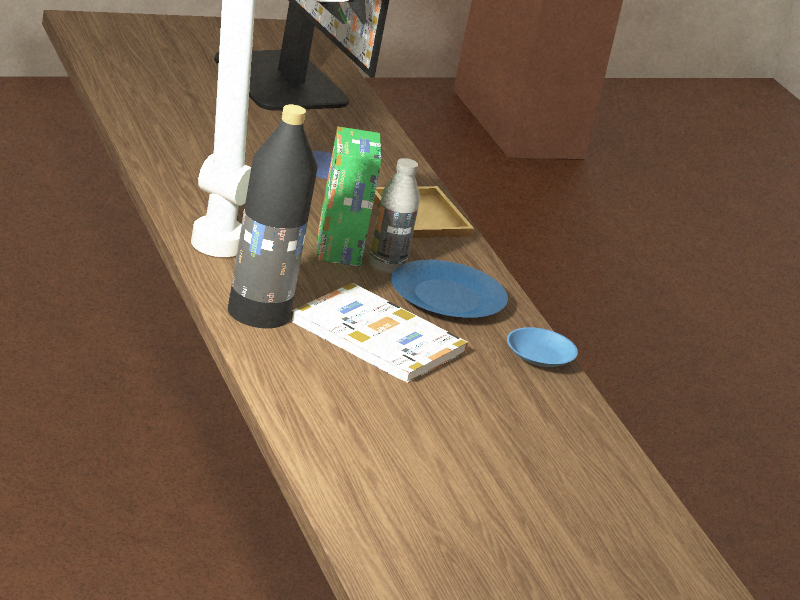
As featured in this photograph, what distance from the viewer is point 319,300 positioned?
337.9cm

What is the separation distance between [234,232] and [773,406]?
6.726ft

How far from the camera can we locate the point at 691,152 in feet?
20.902

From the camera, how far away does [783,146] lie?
652.4 cm

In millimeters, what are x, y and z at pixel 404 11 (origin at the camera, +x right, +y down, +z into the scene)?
(12, -760, 6365)

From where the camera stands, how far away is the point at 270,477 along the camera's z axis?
180.85 inches

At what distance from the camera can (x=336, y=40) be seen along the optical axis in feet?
12.751

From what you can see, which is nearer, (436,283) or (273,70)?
(436,283)

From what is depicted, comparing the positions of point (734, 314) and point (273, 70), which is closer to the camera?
point (273, 70)

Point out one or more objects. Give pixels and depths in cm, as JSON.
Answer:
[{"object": "bowl", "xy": [542, 346], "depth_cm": 340.6}, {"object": "bottle", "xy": [396, 219], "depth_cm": 348.9}]

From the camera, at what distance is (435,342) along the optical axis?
333.2 centimetres

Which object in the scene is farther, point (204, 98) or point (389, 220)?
point (204, 98)

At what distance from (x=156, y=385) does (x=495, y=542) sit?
6.467ft

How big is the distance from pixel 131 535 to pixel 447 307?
1.117 metres

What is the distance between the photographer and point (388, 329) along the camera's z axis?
3.341 metres

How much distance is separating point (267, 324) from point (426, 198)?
546mm

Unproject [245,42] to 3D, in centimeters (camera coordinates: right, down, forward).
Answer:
(-21.1, -35.2, 329.7)

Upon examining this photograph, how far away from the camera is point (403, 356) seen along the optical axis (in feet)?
10.763
